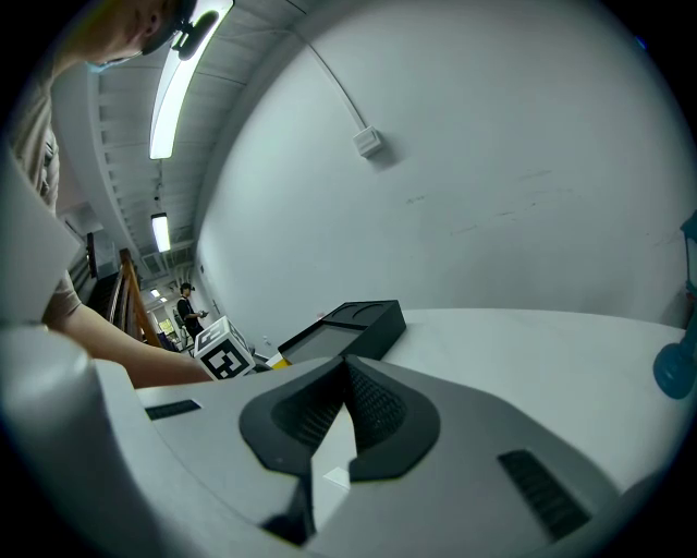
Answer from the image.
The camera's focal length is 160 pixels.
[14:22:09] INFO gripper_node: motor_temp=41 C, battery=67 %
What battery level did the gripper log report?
67 %

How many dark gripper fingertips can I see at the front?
Two fingertips.

Is point (356, 128) more distant from the camera than 100 centimeters?
no

Work out how far point (394, 128) is from the box @ (353, 326). In centimeters, please. Number only.
66.9

What depth would a depth sensor at the camera report for the box @ (353, 326) (centimeters)? Number only.
36.1

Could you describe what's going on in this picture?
A gripper faces a white table pushed near a plain pale wall, with a black tray-like box on the table. Someone leans in from the left with an arm by a cube bearing a black-and-white pattern, and another person stands far off in the room.

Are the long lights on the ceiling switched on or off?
The ceiling lights are switched on.

